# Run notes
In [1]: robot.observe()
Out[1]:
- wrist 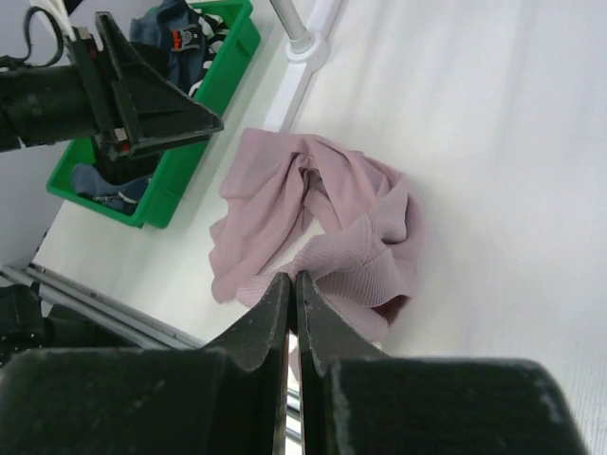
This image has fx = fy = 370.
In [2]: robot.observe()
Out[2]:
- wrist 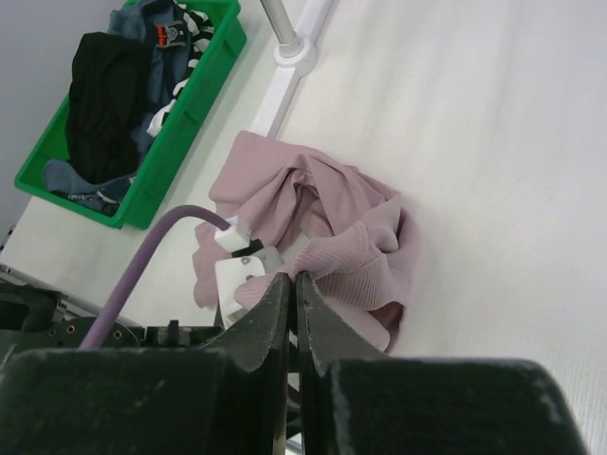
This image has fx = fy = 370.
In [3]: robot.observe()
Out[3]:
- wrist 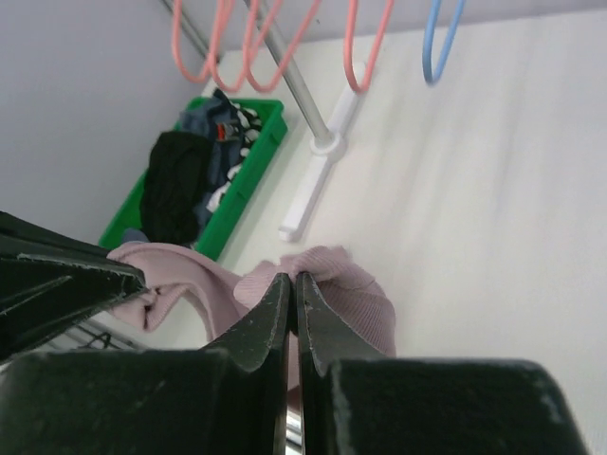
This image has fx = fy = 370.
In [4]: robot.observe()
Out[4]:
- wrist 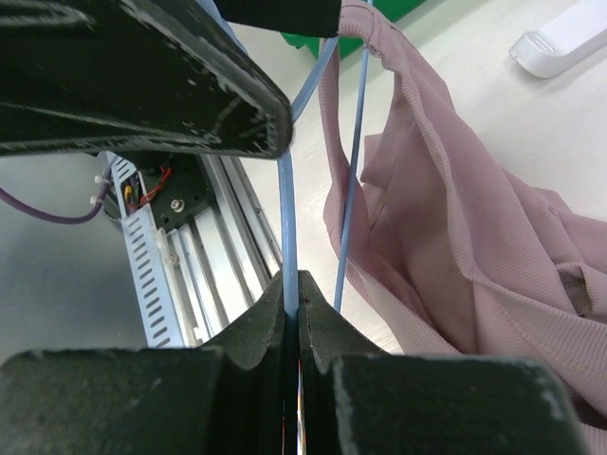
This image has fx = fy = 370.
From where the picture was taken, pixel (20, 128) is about 7.4 cm away.
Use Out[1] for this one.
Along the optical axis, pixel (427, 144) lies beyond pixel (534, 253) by 8.1 cm.
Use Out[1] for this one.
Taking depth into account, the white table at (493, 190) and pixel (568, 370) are 16.6 cm apart.
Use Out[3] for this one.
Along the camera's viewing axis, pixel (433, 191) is 52.8 cm out.
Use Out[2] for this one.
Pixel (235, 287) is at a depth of 22.5 cm.
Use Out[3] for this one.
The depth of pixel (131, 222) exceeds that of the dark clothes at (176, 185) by 9.5 cm.
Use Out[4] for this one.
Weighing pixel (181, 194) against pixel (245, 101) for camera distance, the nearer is pixel (245, 101).
